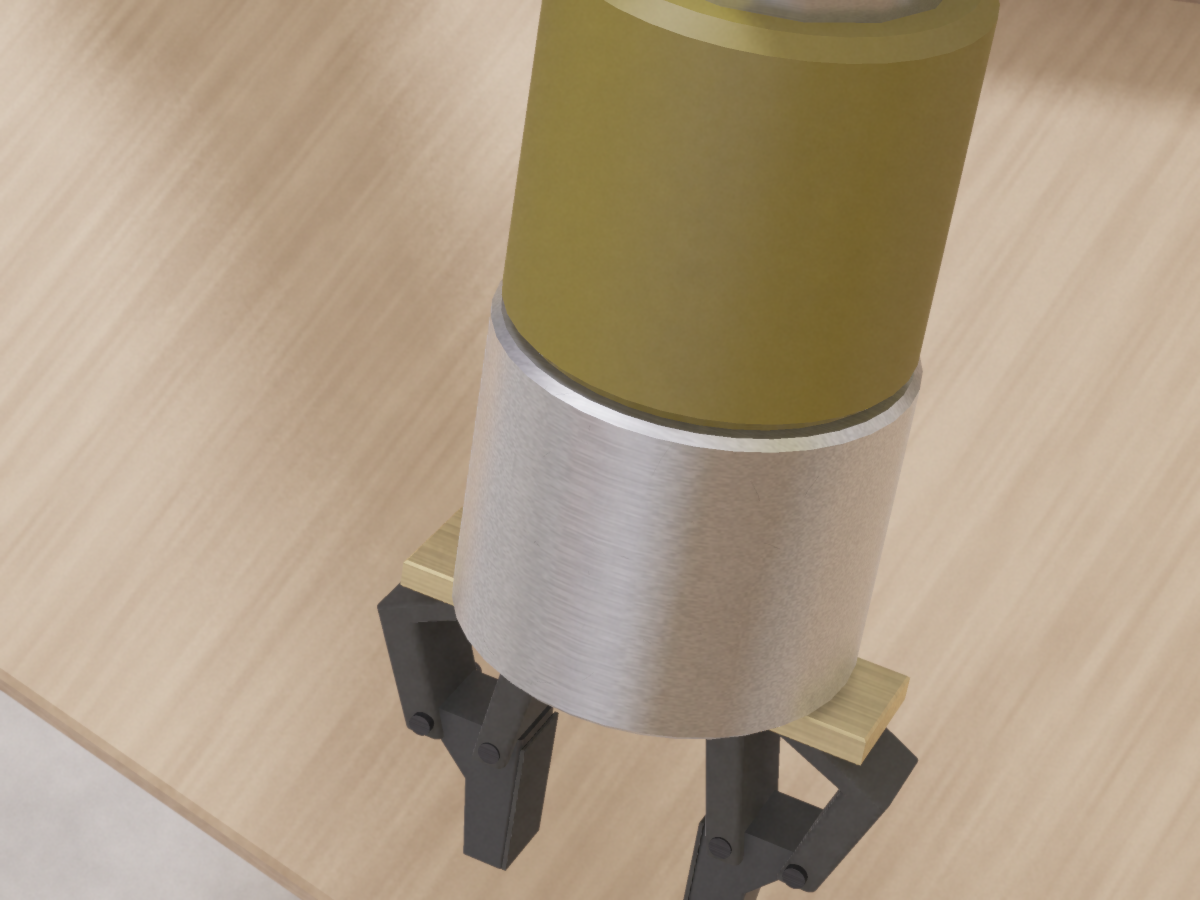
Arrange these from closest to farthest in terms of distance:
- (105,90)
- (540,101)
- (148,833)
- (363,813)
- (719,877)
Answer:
(540,101) → (719,877) → (363,813) → (105,90) → (148,833)

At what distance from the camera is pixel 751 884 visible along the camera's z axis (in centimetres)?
53.6

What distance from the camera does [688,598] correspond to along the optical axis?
1.575 feet

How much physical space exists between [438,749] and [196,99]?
18.8 cm

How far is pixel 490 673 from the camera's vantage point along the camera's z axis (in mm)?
703

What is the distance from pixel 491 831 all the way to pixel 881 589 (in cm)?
18.2

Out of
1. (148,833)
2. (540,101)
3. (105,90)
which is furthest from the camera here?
(148,833)

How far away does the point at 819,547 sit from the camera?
0.483 m

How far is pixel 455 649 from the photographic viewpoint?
55.5 cm

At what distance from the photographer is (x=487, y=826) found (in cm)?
55.8

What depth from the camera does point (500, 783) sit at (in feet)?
1.810

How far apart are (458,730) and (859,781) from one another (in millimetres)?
83

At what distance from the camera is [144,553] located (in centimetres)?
71.3

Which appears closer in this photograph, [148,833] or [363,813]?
[363,813]

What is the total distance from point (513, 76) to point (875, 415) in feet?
0.987

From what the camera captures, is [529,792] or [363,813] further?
[363,813]

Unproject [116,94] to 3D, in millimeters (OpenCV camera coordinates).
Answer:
(-128, -94, 754)

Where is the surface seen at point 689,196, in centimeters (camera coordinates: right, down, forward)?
(1.4, -3.9, 44.4)

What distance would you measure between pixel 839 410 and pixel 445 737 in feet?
0.411

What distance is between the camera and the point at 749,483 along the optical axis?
1.538ft

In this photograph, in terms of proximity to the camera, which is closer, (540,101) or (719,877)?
(540,101)

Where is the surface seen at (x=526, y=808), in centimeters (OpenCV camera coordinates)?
(-1.4, 7.0, 56.0)

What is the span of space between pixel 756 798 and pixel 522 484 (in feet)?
0.288
